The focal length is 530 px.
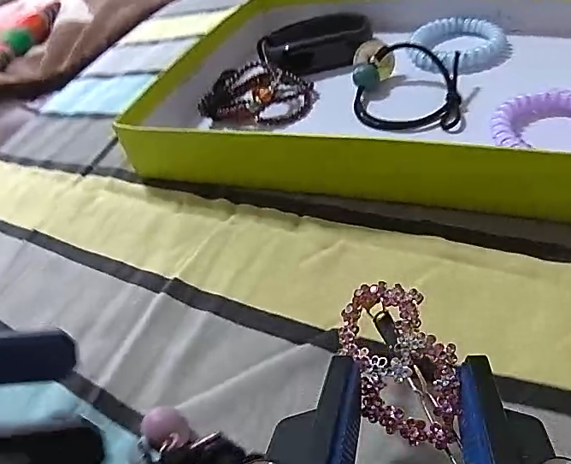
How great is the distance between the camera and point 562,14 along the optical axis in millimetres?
237

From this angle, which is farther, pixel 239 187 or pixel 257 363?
pixel 239 187

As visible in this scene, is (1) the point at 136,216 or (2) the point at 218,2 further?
(2) the point at 218,2

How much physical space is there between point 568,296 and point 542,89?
0.116 metres

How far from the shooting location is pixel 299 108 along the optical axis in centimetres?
25.9

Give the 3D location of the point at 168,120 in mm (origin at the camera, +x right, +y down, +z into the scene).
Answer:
(-65, -60, 280)

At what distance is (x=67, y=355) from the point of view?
175mm

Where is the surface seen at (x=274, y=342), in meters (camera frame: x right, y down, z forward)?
(-0.004, 0.036, 0.171)

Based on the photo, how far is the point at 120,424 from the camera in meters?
0.168

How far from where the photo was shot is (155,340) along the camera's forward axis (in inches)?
7.43

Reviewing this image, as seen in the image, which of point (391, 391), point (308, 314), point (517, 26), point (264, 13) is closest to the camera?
point (391, 391)

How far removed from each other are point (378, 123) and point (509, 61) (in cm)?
8.0

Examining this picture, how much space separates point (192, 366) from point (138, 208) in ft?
0.333

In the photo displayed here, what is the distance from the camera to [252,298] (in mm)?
188

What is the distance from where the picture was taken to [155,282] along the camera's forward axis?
21.1 cm

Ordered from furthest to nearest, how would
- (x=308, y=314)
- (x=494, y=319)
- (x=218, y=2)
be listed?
(x=218, y=2), (x=308, y=314), (x=494, y=319)

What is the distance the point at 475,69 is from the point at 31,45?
842mm

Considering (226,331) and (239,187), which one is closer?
(226,331)

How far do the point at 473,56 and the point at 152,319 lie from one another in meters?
0.189

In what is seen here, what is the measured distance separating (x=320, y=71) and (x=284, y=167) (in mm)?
99

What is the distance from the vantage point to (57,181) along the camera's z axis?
0.997 ft

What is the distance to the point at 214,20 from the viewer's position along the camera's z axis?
413 mm

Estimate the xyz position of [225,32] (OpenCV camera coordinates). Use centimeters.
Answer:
(-4.1, -12.2, 31.0)
